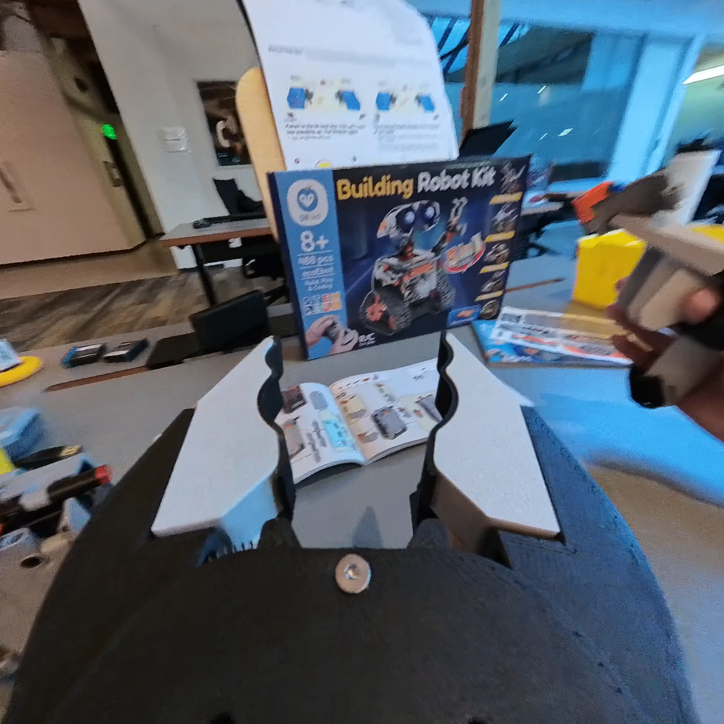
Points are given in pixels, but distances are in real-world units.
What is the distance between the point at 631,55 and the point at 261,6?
682.3cm

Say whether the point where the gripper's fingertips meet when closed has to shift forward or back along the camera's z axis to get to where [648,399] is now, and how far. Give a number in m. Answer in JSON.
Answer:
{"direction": "forward", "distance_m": 0.086}

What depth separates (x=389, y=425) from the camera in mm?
289

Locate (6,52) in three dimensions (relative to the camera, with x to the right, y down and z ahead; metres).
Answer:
(-5.031, -4.379, 4.304)

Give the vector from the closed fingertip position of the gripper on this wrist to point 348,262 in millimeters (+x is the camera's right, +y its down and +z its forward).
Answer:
(-15, -107, 217)

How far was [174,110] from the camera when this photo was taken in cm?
335.3

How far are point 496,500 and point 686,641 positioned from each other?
0.195 meters

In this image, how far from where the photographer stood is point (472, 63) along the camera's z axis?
99.55 inches

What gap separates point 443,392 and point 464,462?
0.034 m

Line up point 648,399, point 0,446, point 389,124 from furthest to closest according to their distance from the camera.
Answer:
point 389,124
point 0,446
point 648,399

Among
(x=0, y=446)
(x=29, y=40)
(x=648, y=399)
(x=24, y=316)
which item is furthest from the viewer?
(x=29, y=40)

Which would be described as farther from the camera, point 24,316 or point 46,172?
point 46,172

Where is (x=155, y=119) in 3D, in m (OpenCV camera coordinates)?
(-2.271, -2.670, 3.342)

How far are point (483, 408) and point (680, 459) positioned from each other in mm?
276

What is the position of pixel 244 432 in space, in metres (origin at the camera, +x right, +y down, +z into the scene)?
(-0.032, 0.019, 0.082)

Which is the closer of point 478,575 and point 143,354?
point 478,575

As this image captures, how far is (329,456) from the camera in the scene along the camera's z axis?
0.249 metres

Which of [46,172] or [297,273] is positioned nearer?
[297,273]

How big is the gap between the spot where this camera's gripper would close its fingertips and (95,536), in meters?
0.117

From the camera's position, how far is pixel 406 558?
0.052 meters

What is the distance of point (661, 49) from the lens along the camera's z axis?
4417 millimetres

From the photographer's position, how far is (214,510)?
2.50 inches

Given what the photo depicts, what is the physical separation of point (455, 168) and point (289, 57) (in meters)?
0.263

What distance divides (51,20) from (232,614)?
7874 millimetres

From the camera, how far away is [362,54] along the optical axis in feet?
1.412

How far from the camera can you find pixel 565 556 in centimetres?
5.6

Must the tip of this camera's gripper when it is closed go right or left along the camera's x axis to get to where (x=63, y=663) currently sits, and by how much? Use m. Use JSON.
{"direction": "left", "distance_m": 0.043}
